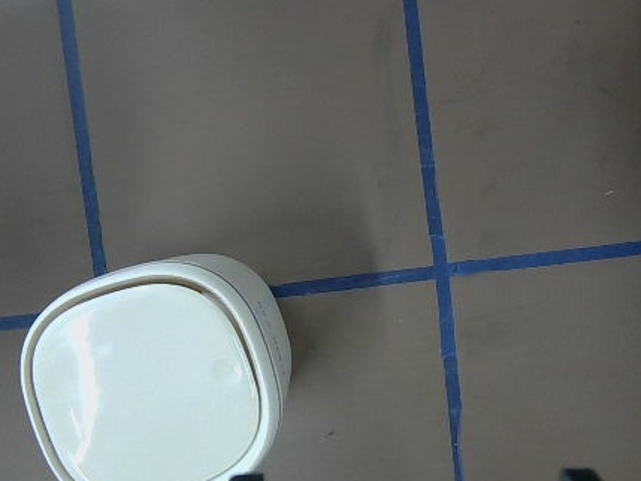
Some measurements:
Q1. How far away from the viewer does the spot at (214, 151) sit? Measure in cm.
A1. It's roughly 49.2 cm from the lens.

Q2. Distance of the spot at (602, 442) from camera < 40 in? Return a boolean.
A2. true

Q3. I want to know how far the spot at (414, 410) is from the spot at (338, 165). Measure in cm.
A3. ~18.5 cm

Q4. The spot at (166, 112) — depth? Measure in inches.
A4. 19.4 in.

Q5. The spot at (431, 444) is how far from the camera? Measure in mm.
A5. It's about 498 mm away.

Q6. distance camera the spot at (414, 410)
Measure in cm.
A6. It's roughly 49.7 cm from the lens.

